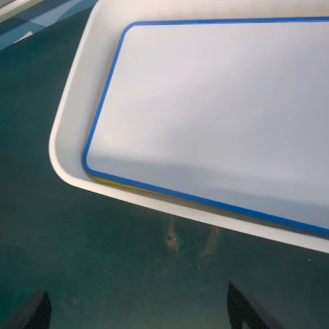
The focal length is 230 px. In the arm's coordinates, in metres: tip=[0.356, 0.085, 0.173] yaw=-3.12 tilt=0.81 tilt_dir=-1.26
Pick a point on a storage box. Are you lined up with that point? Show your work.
Storage box: at (70, 91)
Going straight down, the gripper lands at: (178, 275)
Offset right in the image ≈ -0.114 m
Offset up in the image ≈ 0.197 m
Image right, in the arm's axes = (cos(yaw), sin(yaw)) = (cos(-3.12), sin(-3.12)) = (-1.000, -0.022)
Image up, in the arm's axes = (-sin(yaw), cos(yaw)) = (0.022, -1.000)
Move = offset right × image right + offset up × image up = -0.114 × (-1.000, -0.022) + 0.197 × (0.022, -1.000) = (0.118, -0.194) m
Target = tip + move = (0.356, 0.085) + (0.118, -0.194) = (0.474, -0.109) m
Length of the move = √(0.118² + (-0.194)²) = 0.227 m
Lined up (within 0.02 m)? 0.227 ≥ 0.02, so no
